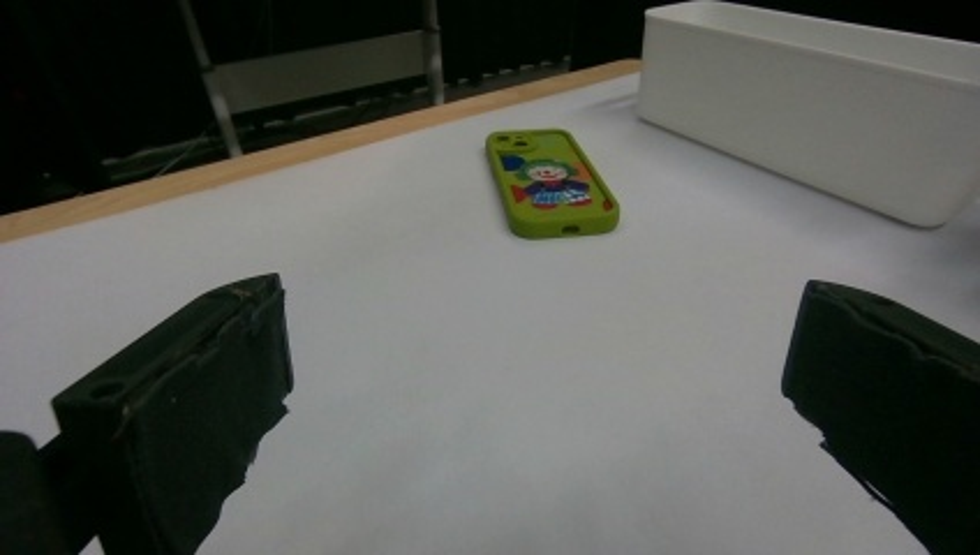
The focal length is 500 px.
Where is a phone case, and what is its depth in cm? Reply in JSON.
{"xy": [560, 202], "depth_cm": 34.8}
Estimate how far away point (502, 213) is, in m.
0.357
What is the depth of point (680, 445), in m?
0.210
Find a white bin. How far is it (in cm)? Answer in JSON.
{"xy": [835, 100], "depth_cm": 33.9}
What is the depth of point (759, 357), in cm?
24.8
